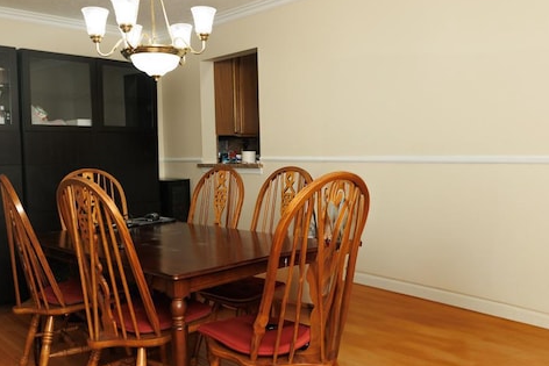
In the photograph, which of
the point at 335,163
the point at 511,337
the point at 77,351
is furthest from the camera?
the point at 335,163

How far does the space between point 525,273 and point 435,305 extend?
628 millimetres

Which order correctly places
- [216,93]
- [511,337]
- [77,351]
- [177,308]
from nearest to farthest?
1. [177,308]
2. [77,351]
3. [511,337]
4. [216,93]

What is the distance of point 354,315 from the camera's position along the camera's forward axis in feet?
10.6

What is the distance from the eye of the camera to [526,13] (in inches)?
114

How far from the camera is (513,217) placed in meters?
3.03

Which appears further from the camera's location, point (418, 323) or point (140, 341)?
point (418, 323)

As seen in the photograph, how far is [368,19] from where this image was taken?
12.2 feet

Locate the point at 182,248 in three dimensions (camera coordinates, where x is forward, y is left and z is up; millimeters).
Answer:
(2308, 399, -282)

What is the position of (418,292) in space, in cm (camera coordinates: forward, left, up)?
(356, -97, -74)

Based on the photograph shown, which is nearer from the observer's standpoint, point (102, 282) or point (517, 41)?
point (102, 282)

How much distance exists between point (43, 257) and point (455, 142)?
2415 millimetres

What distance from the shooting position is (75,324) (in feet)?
9.32

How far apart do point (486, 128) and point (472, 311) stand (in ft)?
3.71

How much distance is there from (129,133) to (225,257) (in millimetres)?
2791

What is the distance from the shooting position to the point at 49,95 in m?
4.16

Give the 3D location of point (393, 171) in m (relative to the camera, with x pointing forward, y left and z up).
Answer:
(3.65, -0.83, 0.08)

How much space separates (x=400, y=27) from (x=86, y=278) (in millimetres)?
2592

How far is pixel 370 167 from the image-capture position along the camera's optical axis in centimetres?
380

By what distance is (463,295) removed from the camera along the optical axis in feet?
10.8

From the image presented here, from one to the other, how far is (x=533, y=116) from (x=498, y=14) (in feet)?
2.10

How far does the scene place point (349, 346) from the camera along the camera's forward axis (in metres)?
2.74

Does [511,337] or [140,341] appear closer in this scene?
[140,341]
